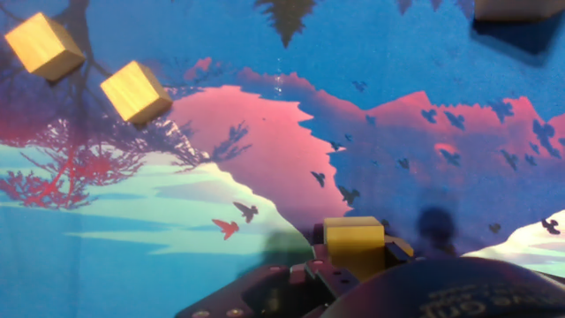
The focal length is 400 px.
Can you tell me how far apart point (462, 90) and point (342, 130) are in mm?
93

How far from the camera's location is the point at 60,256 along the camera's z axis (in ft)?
1.000

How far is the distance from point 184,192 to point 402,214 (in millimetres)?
165

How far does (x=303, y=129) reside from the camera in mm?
301

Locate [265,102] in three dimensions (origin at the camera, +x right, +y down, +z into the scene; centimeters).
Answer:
(-1.7, -4.4, 30.1)

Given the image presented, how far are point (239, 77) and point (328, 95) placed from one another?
0.225 feet

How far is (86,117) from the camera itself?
302 millimetres

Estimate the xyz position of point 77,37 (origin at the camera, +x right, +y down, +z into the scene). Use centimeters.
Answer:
(-15.8, -9.2, 30.0)

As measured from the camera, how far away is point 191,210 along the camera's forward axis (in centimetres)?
30.3

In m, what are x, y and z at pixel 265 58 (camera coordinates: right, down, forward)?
(-0.017, -0.077, 0.300)

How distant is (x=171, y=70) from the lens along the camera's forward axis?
0.301 meters

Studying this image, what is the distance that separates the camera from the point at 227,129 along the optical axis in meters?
0.301

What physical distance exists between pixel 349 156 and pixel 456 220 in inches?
3.70

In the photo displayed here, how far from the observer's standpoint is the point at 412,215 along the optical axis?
30.2 cm

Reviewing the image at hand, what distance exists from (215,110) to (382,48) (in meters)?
0.134

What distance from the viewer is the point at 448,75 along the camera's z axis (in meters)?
0.299

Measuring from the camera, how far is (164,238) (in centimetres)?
30.4

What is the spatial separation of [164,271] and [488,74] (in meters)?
0.285
